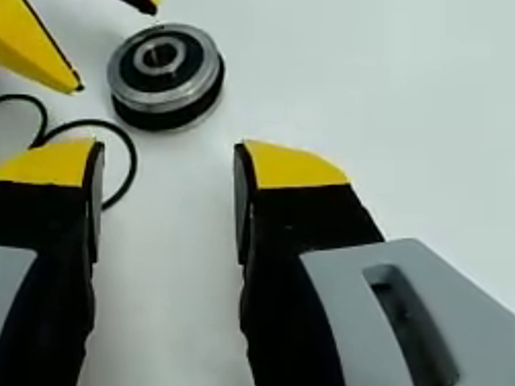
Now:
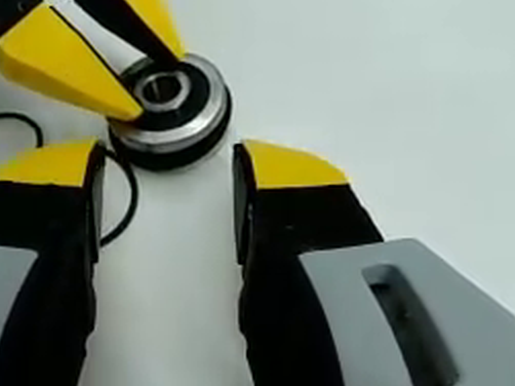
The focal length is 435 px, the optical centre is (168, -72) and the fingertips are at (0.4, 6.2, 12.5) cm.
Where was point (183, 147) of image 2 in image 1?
[178, 107]
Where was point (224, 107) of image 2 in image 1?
[217, 71]
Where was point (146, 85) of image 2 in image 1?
[146, 52]
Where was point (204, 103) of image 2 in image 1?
[197, 67]
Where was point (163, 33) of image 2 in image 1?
out of view
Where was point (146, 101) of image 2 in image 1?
[145, 67]
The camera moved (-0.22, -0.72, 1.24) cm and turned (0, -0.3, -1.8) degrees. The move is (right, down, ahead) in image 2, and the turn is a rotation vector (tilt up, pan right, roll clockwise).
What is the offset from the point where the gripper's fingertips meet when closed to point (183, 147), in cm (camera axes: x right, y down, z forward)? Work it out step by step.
Same point in image 1: (178, 107)
Lens distortion: too large to triangulate
Depth by eye ≈ 12.4 cm
Right of the camera ≈ 0.5 cm
Down from the camera ≈ 6.8 cm
Offset = (right, down, depth) − fingertips = (0.5, 6.8, 12.4) − (0.4, 6.2, 12.5) = (0.1, 0.6, -0.1) cm
Between the fingers? yes
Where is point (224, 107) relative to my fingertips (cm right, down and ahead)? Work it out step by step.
Same point in image 1: (217, 71)
Lens distortion: too large to triangulate
Depth by eye ≈ 13.1 cm
Right of the camera ≈ 1.8 cm
Down from the camera ≈ 5.8 cm
Offset = (right, down, depth) − fingertips = (1.8, 5.8, 13.1) − (0.4, 6.2, 12.5) = (1.4, -0.4, 0.6) cm
Between the fingers? maybe
